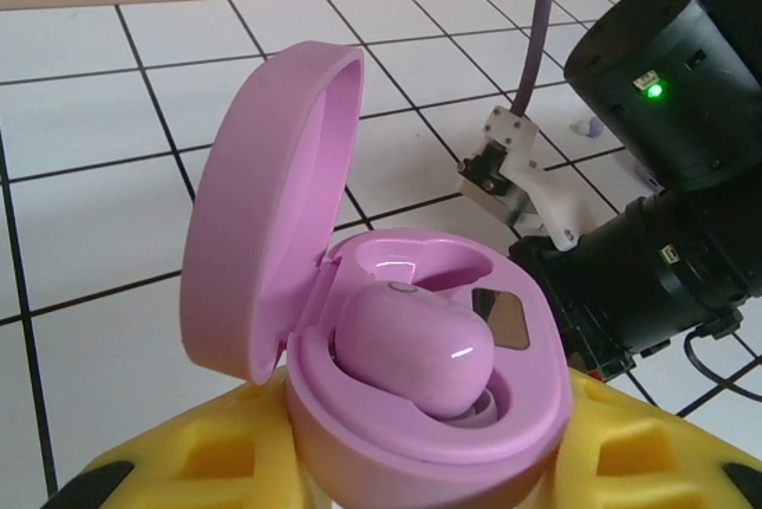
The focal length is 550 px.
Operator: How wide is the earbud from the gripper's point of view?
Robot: 14 mm
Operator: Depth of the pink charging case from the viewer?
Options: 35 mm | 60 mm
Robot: 60 mm
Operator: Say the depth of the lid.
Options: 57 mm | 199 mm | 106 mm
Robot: 57 mm
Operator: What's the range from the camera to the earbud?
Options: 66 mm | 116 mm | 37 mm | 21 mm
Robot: 66 mm
